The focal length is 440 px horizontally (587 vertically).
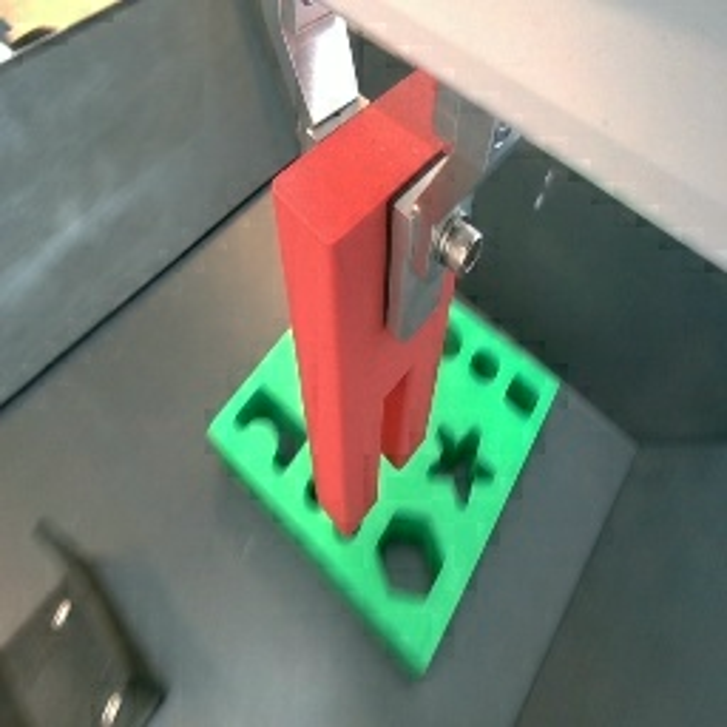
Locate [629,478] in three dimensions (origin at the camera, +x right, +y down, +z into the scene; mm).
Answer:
(263, 83, 422)

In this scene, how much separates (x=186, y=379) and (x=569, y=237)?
39.8 centimetres

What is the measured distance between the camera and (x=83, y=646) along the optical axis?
0.35 metres

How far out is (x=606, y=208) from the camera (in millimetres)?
385

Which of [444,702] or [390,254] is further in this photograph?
[444,702]

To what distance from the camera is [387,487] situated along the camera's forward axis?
0.37 metres

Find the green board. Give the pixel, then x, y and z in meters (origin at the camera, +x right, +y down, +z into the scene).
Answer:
[472,484], at (0.106, 0.081, 0.398)

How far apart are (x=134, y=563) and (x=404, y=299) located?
0.36 meters

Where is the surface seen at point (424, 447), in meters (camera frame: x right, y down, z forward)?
(0.060, 0.054, 0.382)

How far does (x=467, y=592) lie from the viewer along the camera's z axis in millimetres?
382

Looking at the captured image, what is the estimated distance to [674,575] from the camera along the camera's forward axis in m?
0.34

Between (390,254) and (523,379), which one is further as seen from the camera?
(523,379)

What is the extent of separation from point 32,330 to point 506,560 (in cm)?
50.4

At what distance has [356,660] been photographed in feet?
1.18

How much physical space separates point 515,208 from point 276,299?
268 mm

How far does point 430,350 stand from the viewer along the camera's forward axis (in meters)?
0.19

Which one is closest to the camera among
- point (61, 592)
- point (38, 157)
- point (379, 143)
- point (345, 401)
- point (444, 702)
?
point (379, 143)

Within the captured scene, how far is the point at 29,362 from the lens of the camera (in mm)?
460
